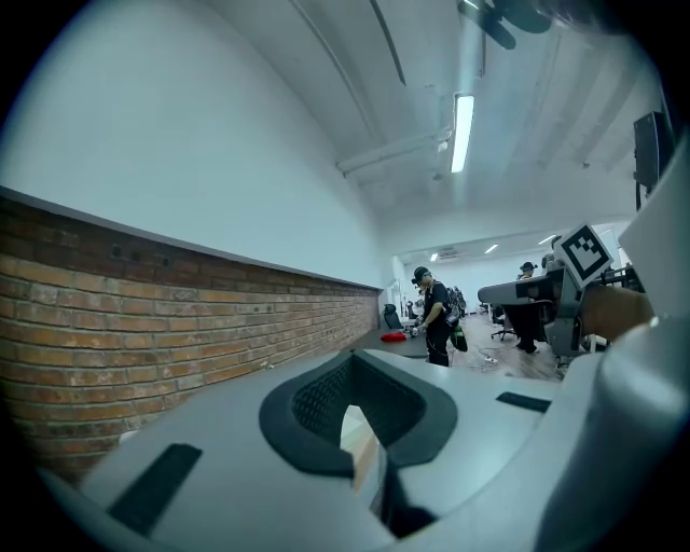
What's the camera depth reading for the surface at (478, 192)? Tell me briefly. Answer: Estimated at 2.51 m.
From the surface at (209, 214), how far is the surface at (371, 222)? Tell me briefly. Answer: They're about 2.63 m apart.
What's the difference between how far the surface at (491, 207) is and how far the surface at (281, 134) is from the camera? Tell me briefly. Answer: 1.51 m behind.
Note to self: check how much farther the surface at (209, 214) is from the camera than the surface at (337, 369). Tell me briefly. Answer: Looks like 0.40 m.
